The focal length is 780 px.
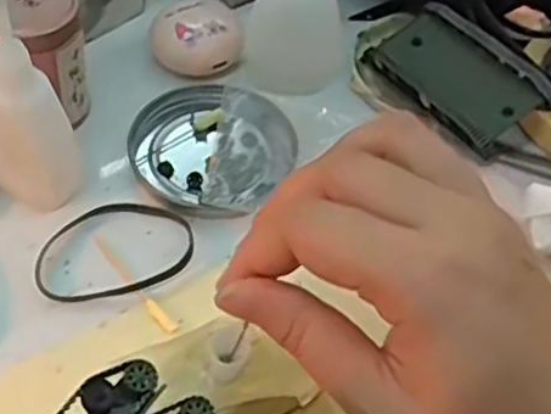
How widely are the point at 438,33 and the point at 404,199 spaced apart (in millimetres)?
205

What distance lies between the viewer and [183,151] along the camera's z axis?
0.379 meters

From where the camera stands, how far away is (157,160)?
0.374 m

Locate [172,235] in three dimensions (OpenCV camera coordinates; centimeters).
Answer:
(-4.6, 1.3, 34.5)

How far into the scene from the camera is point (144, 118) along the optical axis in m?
0.385

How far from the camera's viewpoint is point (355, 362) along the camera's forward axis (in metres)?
0.227

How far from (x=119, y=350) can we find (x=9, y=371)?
0.145 ft

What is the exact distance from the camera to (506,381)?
0.207 metres

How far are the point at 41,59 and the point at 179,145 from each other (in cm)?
8.0

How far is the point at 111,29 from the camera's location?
433 mm

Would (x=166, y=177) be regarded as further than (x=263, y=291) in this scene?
Yes

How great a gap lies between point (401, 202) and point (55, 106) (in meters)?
0.166

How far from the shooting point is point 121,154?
1.208 ft

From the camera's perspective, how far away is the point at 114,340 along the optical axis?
1.025 feet

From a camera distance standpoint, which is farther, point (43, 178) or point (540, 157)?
point (540, 157)

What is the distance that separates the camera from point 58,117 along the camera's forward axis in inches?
12.87

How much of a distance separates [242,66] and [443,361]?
0.781 ft

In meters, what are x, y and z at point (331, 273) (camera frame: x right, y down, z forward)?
(0.015, 0.019, 0.222)

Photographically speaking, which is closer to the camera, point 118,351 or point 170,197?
point 118,351

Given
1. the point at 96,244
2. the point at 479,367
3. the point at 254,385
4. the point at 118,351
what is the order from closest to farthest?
the point at 479,367 < the point at 254,385 < the point at 118,351 < the point at 96,244

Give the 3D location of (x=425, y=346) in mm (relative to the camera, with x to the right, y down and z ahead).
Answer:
(39, 37, 212)

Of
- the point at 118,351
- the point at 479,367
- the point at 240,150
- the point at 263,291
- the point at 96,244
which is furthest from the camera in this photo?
the point at 240,150

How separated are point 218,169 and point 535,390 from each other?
0.658 feet
